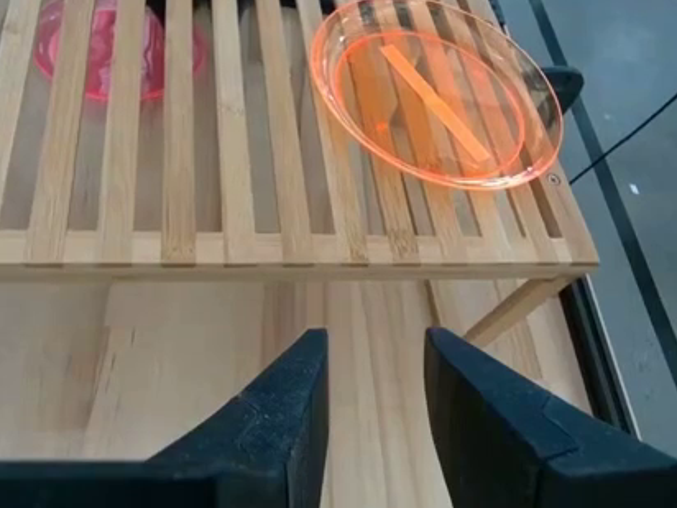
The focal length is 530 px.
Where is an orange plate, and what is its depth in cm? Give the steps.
Location: (436, 91)
Endpoints: (317, 33), (557, 152)
Size in pixels = √((557 − 317)² + (152 − 33)²) = 268 px
True size ≈ 15.6 cm
Distance = focal length × true size / size in pixels = 530 × 15.6 / 268 = 30.9 cm
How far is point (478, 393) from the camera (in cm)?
7.7
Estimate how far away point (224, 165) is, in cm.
26.7
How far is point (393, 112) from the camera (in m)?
0.307
